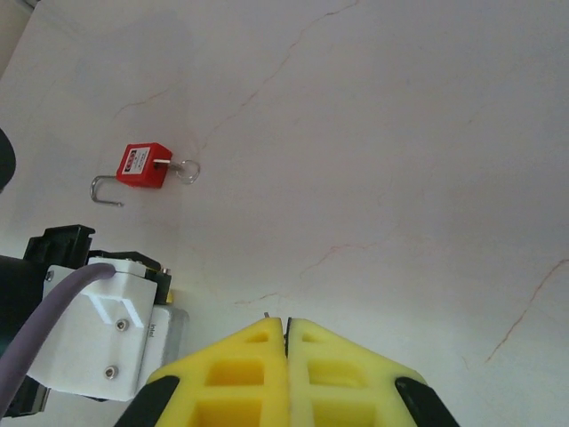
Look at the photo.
**Question:** Taking 20 centimeters as the threshold, is the red padlock at (142, 166) beyond it from the camera? Return a boolean.
**Answer:** true

**Question:** Taking 10 centimeters as the threshold, is the surface at (558, 105) beyond it from the camera? Return a boolean.
**Answer:** true

**Question:** Taking 32 centimeters as the threshold, is the surface at (476, 149) beyond it from the camera? Return a boolean.
**Answer:** false

**Question:** Taking 60 centimeters as the threshold, is the surface at (27, 229) beyond it from the camera? Return a boolean.
**Answer:** false

**Question:** Taking 20 centimeters as the threshold, is the key at (163, 162) beyond it from the camera? Return a boolean.
**Answer:** true

**Question:** Taking 30 centimeters as the threshold, is the surface at (373, 298) beyond it from the camera? Return a boolean.
**Answer:** false

**Question:** What's the additional depth of the surface at (255, 15) compared with the surface at (67, 288)?
**Answer:** 23.5 centimeters

**Question:** How far apart, point to point, are the red padlock at (142, 166) and the key at (163, 162)?
**Answer:** 2.0 centimeters

